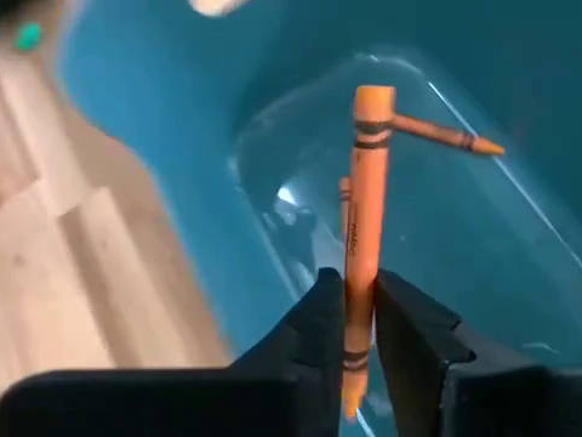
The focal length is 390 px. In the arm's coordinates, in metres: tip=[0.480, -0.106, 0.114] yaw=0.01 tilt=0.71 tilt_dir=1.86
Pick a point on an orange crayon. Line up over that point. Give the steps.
Orange crayon: pixel (360, 219)
Where the gripper would land: (363, 285)
Gap right in the image ≈ 0.003 m
Gap up in the image ≈ 0.013 m
Image right, in the arm's axes = (cos(yaw), sin(yaw)) = (cos(0.01), sin(0.01)) = (1.000, 0.010)
Image up, in the arm's axes = (-sin(yaw), cos(yaw)) = (-0.010, 1.000)
Move = gap right × image right + gap up × image up = 0.003 × (1.000, 0.010) + 0.013 × (-0.010, 1.000) = (0.003, 0.013) m
Target = tip + move = (0.480, -0.106) + (0.003, 0.013) = (0.483, -0.093) m
Distance to move = √(0.003² + 0.013²) = 0.013 m
Lined up to begin with (within 0.02 m)? 0.013 < 0.02, so yes
